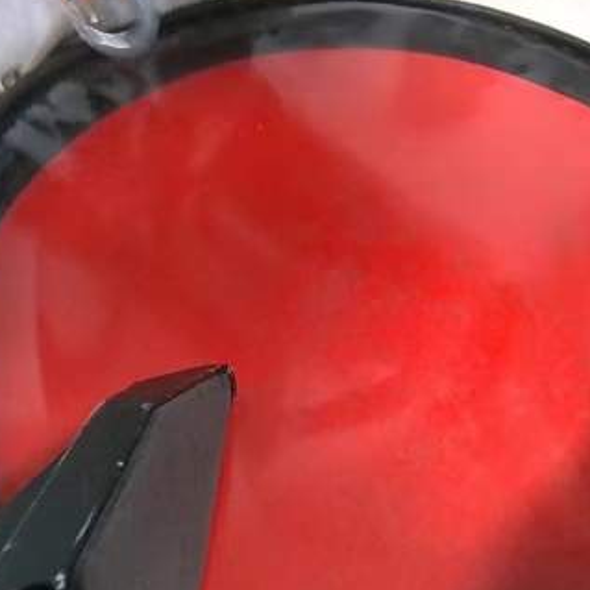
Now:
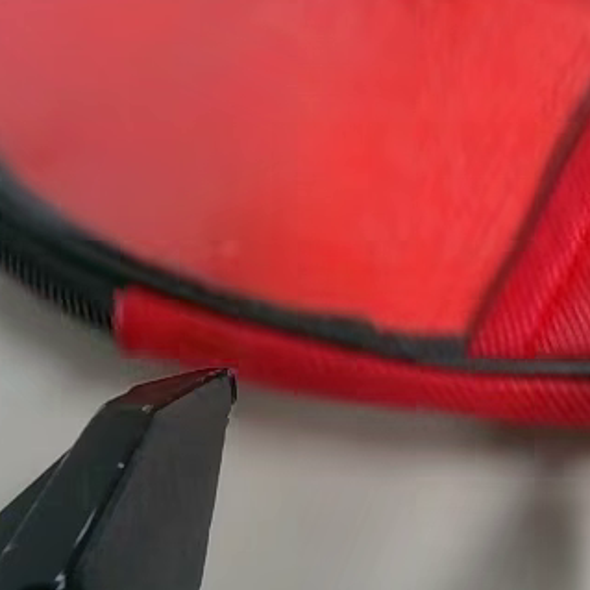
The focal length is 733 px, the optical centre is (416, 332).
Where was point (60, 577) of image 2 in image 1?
on the gripper
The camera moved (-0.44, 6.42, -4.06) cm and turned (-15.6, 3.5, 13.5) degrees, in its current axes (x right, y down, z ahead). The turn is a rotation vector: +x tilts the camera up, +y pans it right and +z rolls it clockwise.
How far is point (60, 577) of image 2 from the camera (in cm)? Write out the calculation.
In image 1: it moves with the camera, so can't triangulate
Depth: about 5.8 cm
